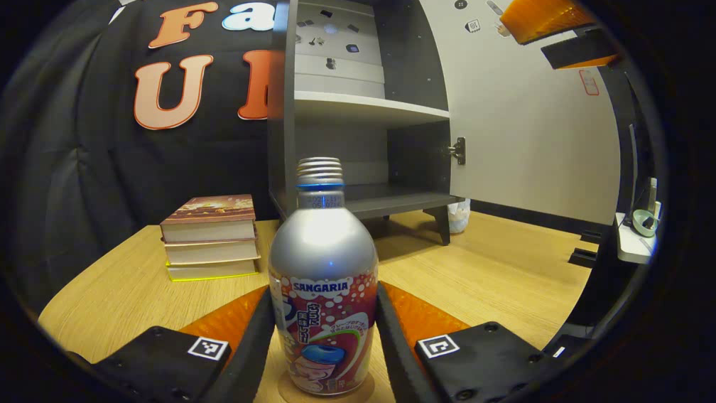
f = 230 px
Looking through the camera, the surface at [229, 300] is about 28.5 cm away.
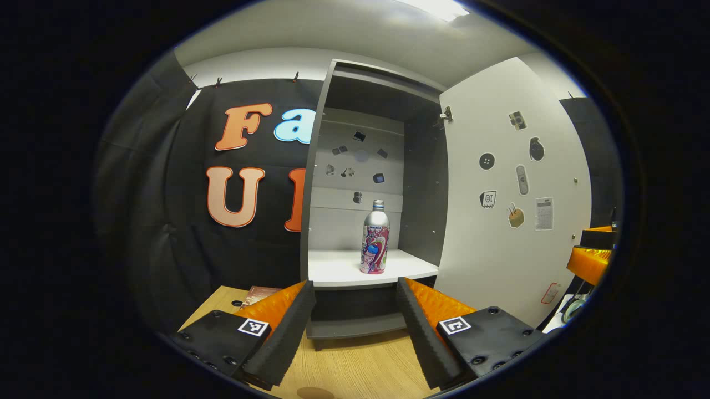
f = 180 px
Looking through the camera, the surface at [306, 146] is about 79.4 cm away.
